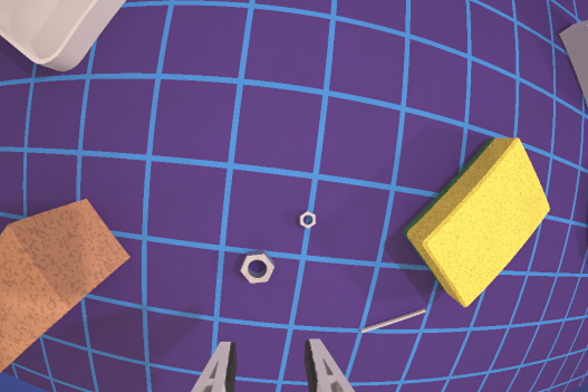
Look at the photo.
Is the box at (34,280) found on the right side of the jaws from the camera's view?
no
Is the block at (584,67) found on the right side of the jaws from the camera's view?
yes
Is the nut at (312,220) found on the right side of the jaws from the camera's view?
yes
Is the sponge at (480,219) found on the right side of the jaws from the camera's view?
yes
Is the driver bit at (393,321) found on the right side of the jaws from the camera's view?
yes
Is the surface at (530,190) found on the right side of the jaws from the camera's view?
yes
